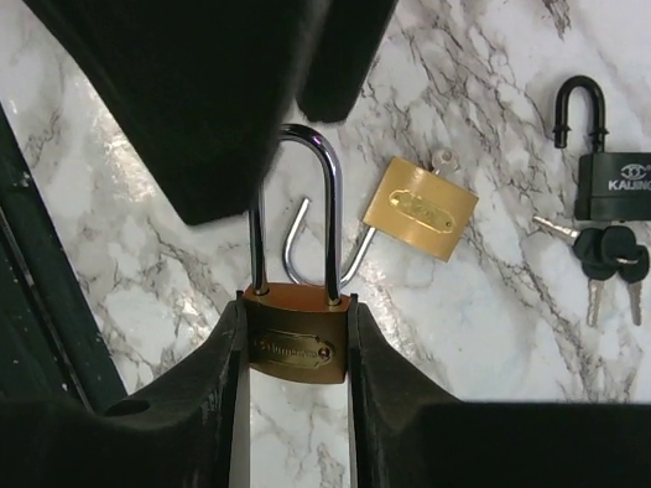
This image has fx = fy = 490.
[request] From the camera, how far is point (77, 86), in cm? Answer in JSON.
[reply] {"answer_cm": 31.8}
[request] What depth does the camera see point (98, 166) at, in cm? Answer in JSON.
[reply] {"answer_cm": 32.4}
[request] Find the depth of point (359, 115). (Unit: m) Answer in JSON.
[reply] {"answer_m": 0.335}
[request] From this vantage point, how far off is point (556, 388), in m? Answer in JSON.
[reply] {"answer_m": 0.371}
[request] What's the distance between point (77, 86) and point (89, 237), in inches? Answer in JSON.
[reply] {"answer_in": 3.9}
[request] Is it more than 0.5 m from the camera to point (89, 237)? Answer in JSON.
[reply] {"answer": false}
